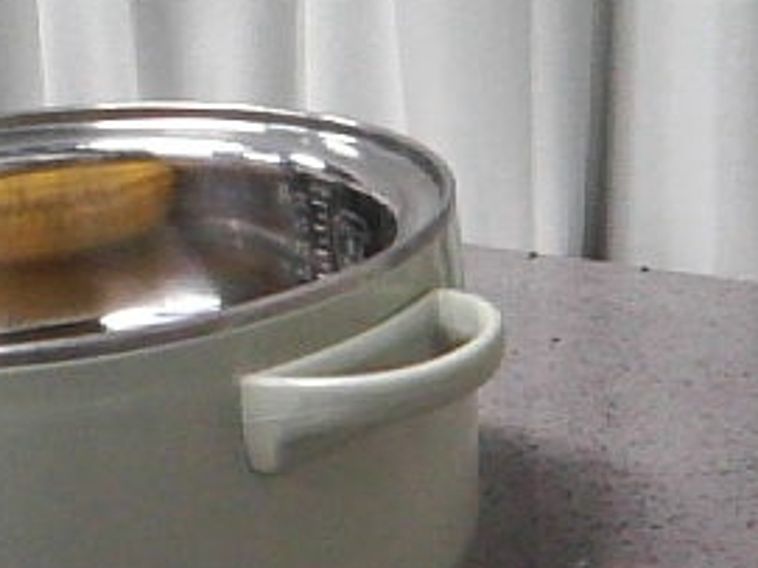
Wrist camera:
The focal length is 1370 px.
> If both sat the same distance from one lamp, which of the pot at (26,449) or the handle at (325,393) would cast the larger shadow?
The pot
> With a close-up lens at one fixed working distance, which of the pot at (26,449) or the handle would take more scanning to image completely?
The pot
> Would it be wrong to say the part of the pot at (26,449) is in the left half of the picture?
No
